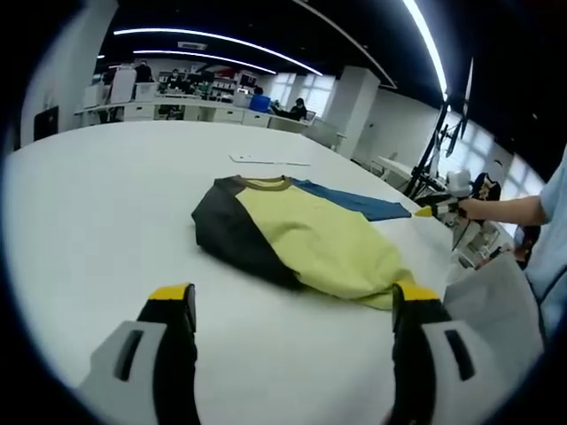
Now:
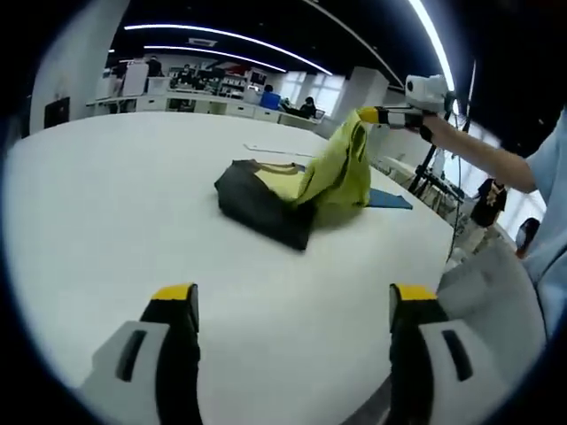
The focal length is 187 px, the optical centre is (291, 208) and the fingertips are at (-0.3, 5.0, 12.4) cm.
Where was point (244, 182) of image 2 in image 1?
[224, 210]
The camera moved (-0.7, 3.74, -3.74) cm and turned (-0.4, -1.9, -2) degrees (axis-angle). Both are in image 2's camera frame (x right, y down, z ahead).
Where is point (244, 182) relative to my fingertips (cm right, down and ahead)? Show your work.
Match in image 1: (224, 210)
Lens distortion: small
Corrected for the turn = (224, 210) rotated by (0.4, 1.9, 2) degrees = (231, 206)
Disparity in y = 206 - 182 = 24 px
Pixels from centre = 206 - 208 = -2 px
Depth = (focal length · move down - pixels from centre · move ahead) / disparity = (187 · 3.74 - (-2) · (-3.74)) / 24 = (699.38 - 7.48) / 24 = 691.9 / 24 = 28.8 cm
Right of the camera ≈ -7.5 cm
Down from the camera ≈ -4.1 cm
From the fingertips = (right, down, depth) - fingertips = (-7.5, -4.1, 28.8) - (-0.3, 5.0, 12.4) = (-7.2, -9.1, 16.4) cm
Is that point where the fingertips would close? no
